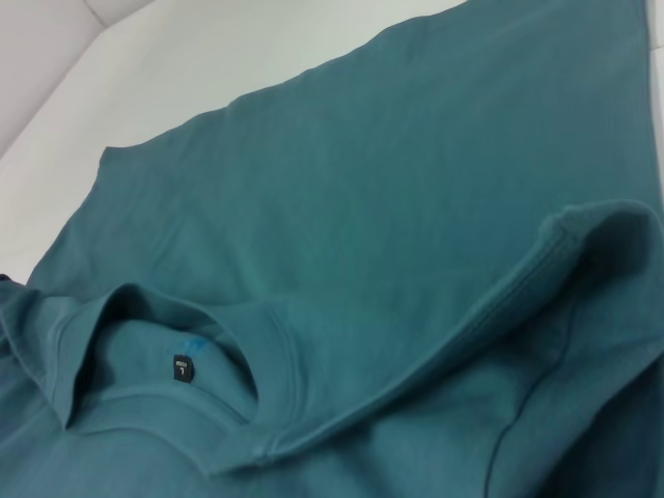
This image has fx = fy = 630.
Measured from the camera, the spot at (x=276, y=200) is 44.3 centimeters away.
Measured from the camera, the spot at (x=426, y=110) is 41.3 centimeters away.
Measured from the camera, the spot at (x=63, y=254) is 58.4 centimeters away.
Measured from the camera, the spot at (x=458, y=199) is 34.2 centimeters away.
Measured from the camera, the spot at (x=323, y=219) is 39.8 centimeters away.
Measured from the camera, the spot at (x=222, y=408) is 33.1 centimeters away.
